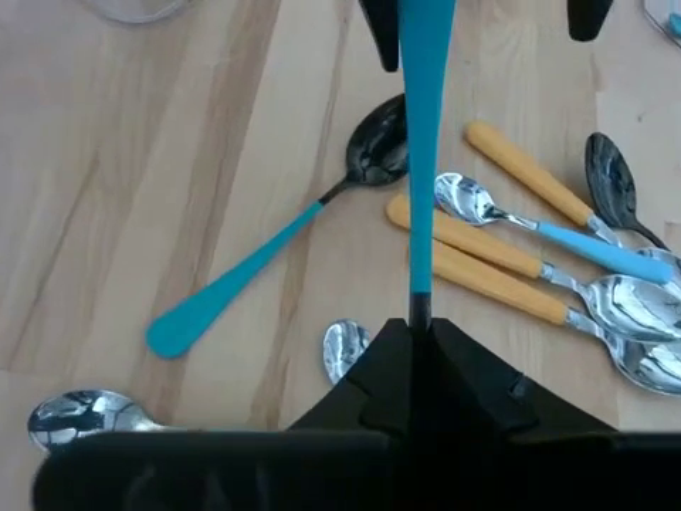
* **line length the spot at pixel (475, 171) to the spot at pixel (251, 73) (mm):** 152
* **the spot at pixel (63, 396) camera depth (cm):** 20.1
